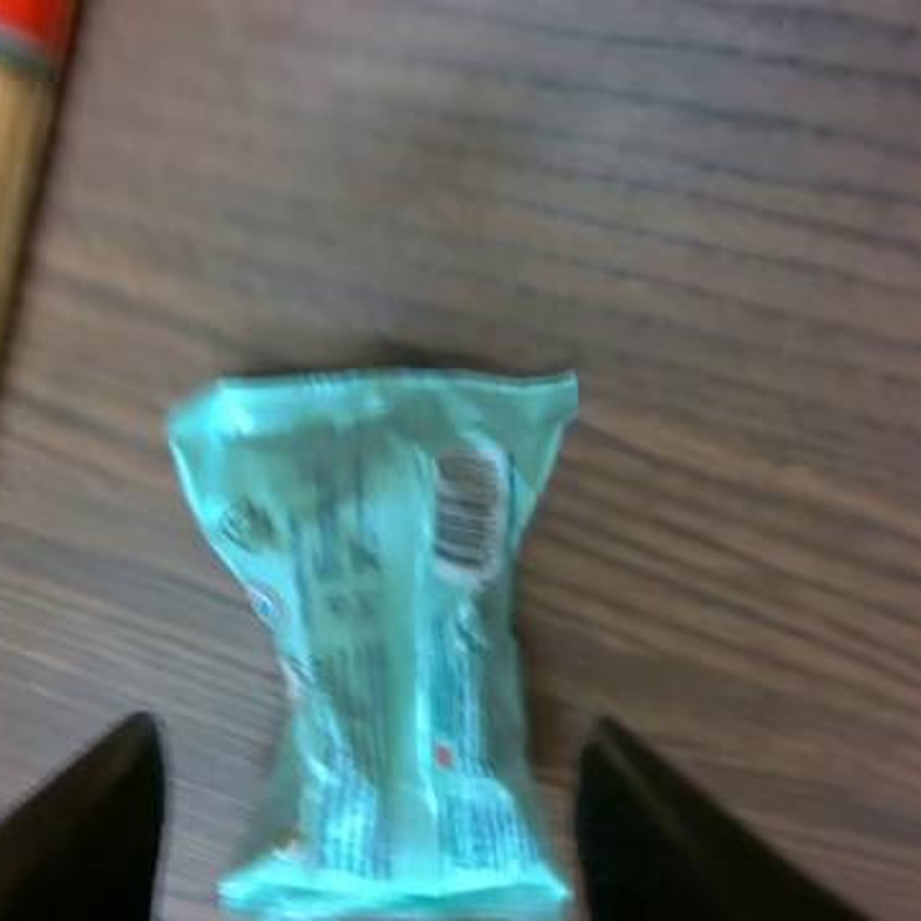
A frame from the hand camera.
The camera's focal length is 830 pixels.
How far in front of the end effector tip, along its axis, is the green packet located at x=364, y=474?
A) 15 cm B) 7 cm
B

